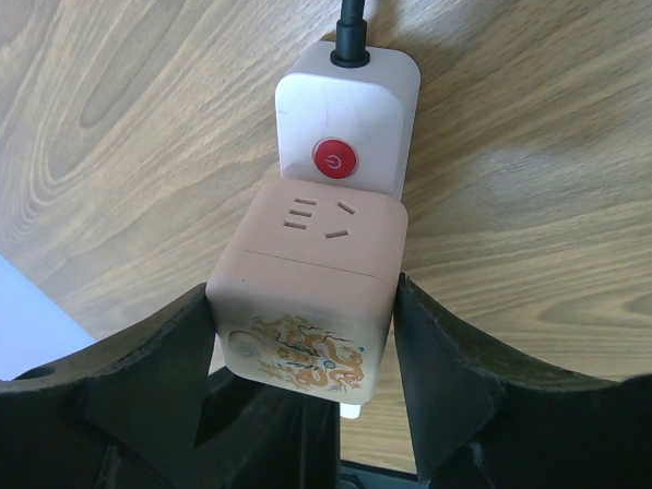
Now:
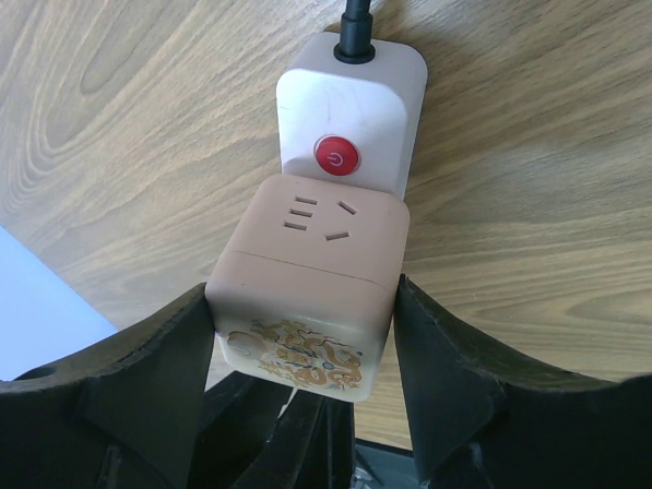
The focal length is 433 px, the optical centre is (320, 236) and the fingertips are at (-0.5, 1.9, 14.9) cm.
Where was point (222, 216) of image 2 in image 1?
[213, 239]
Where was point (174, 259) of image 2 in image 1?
[170, 283]
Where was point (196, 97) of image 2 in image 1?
[185, 126]
